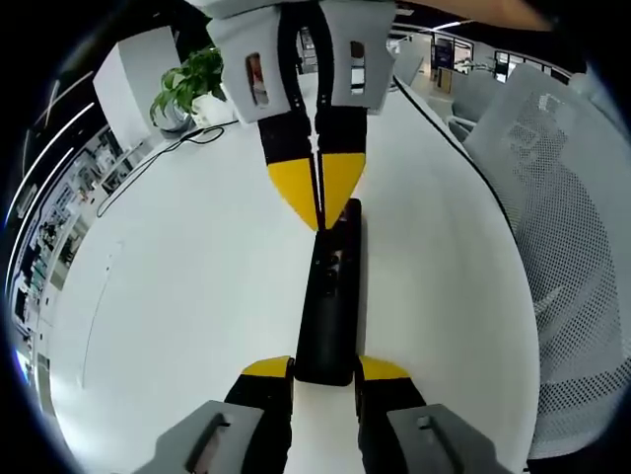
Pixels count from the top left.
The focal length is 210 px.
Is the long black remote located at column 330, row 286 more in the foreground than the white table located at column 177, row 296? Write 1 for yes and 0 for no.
1
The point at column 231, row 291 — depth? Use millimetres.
169 mm.
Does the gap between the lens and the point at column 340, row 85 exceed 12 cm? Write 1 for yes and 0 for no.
0
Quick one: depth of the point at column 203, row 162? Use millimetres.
Around 339 mm.
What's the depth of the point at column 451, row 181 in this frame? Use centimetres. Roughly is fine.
About 21 cm from the camera.
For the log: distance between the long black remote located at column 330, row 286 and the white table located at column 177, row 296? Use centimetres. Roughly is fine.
Best guess: 16 cm.
